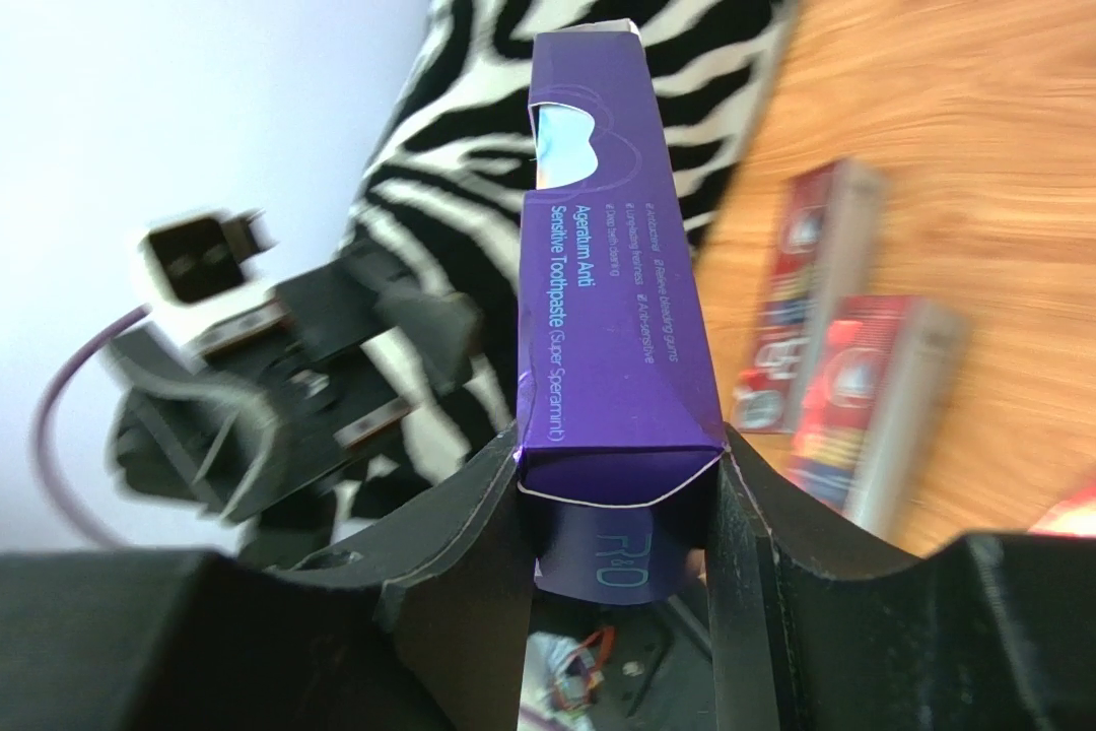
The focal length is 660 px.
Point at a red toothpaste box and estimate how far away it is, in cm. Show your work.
Location: (836, 194)
Endpoints: (775, 431), (848, 160)
Size in the image = sqrt((848 - 775)**2 + (431 - 160)**2) = 281 px
True size ~ 18.7 cm
Depth = focal length * true size / size in the image = 660 * 18.7 / 281 = 43.9 cm
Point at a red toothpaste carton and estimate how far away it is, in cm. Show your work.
Location: (895, 336)
Endpoints: (809, 382), (934, 429)
Size in the image = sqrt((934 - 809)**2 + (429 - 382)**2) = 134 px
True size ~ 7.1 cm
Depth = focal length * true size / size in the image = 660 * 7.1 / 134 = 35.0 cm
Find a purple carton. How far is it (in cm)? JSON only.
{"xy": [620, 412], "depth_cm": 11.7}
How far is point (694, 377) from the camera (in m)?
0.12
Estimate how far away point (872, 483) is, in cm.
33.4
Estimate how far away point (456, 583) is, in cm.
7.9
